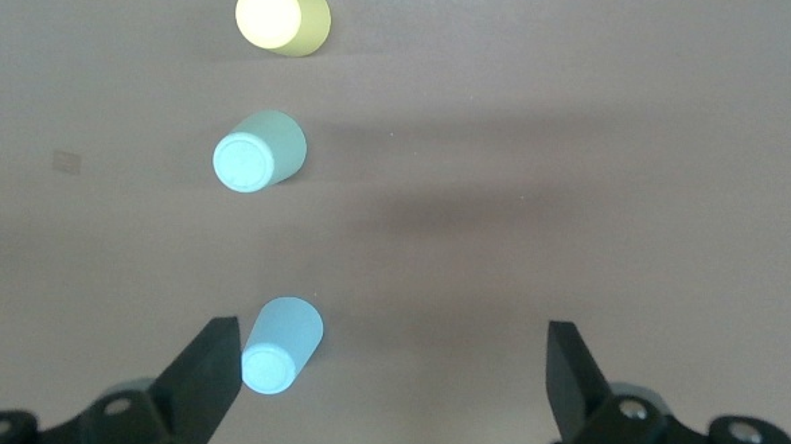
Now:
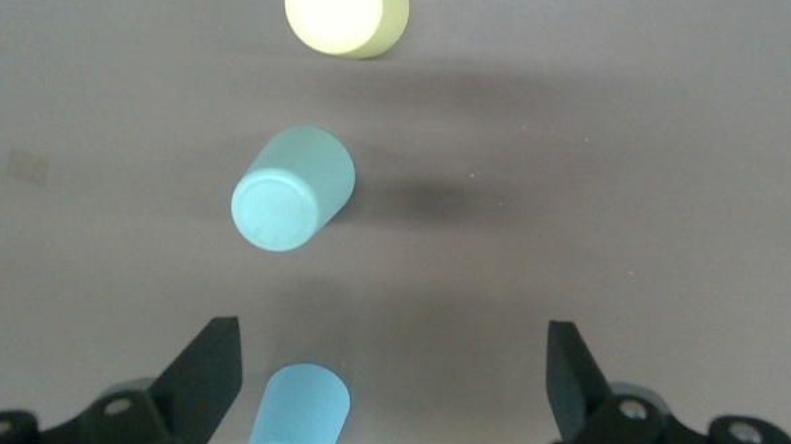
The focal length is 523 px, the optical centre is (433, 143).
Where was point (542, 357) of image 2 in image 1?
[466, 272]
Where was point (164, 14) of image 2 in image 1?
[158, 39]
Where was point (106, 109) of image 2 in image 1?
[121, 113]
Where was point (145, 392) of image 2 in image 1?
on the gripper
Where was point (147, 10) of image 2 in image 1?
[145, 37]
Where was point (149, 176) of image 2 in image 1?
[156, 160]
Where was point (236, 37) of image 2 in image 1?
[210, 50]
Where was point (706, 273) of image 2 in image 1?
[580, 192]
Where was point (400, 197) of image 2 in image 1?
[341, 156]
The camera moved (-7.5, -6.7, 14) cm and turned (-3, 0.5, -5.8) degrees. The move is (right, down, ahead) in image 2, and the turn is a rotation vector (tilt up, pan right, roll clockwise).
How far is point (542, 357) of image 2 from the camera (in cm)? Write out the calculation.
In image 1: (466, 272)
Lens distortion: small
Without the rotation = (466, 272) rotated by (3, -0.5, 5.8) degrees = (449, 246)
Shift in y = 246 - 357 = -111 px
Pixels from centre = 246 - 143 = 103 px
Depth = (focal length * move down - pixels from centre * move ahead) / shift = (523 * (-6.7) - 103 * 14) / (-111) = (-3504.1 - 1442) / (-111) = -4946.1 / (-111) = 44.6 cm
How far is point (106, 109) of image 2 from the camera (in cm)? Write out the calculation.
In image 1: (121, 113)
Lens distortion: small
Without the rotation = (121, 113) rotated by (3, -0.5, 5.8) degrees = (119, 53)
Shift in y = 53 - 109 = -56 px
Pixels from centre = 53 - 143 = -90 px
Depth = (focal length * move down - pixels from centre * move ahead) / shift = (523 * (-6.7) - (-90) * 14) / (-56) = (-3504.1 - (-1260)) / (-56) = -2244.1 / (-56) = 40.1 cm
